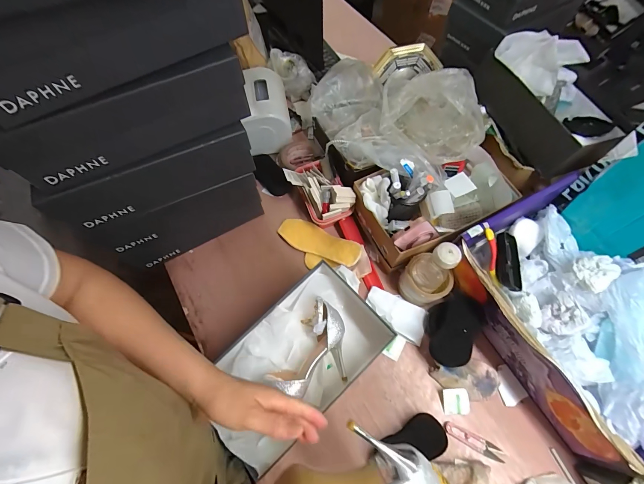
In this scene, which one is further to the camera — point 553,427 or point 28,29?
point 553,427

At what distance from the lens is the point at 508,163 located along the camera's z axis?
648mm

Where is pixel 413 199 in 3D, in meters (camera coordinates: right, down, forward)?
(0.184, -0.086, 0.593)

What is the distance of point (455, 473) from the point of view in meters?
0.484

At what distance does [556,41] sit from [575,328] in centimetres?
52.8

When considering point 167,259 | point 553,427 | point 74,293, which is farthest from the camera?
point 167,259

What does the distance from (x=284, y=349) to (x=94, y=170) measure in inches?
15.88

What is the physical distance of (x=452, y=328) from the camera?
553 millimetres

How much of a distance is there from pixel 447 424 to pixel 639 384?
0.289 metres

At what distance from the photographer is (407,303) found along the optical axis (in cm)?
61.0

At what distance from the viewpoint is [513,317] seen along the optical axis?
0.468 metres

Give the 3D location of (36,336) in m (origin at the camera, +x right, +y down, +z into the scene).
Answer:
(-0.201, 0.067, 0.207)

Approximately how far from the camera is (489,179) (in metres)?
0.632

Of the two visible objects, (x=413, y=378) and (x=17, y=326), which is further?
(x=413, y=378)

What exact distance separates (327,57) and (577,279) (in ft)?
2.996

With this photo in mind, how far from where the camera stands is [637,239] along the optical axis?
519 millimetres

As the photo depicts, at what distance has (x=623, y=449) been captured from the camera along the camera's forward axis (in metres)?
0.399

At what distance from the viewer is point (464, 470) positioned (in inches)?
19.02

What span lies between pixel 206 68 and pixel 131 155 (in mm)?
159

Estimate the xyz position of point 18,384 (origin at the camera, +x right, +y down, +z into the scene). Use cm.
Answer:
(-19.6, 9.2, 19.0)

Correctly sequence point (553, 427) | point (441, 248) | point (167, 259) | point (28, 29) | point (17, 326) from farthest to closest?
1. point (167, 259)
2. point (553, 427)
3. point (441, 248)
4. point (28, 29)
5. point (17, 326)

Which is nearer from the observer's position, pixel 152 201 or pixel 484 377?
pixel 152 201

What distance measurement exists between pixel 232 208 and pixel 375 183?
30.5cm
